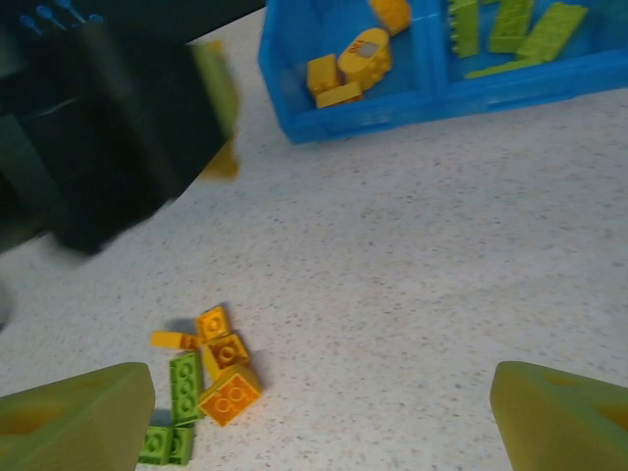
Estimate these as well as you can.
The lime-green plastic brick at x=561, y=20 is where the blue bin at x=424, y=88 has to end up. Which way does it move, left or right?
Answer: Right
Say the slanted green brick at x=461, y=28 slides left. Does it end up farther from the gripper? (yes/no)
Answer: No
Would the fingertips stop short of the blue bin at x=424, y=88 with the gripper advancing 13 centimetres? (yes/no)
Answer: Yes
